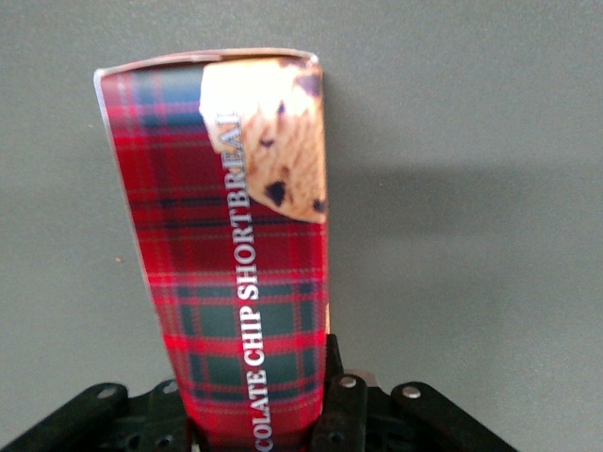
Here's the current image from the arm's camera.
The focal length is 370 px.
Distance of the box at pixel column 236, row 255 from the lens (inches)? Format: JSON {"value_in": 3.1}
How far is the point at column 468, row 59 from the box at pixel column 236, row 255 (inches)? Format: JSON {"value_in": 4.8}
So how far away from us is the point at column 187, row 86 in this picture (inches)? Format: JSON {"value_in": 2.6}
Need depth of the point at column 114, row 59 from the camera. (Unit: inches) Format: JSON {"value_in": 5.6}
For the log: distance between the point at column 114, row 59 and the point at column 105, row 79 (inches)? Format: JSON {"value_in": 3.7}
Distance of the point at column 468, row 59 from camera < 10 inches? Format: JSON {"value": true}
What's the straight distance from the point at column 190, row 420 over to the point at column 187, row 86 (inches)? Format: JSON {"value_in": 3.1}
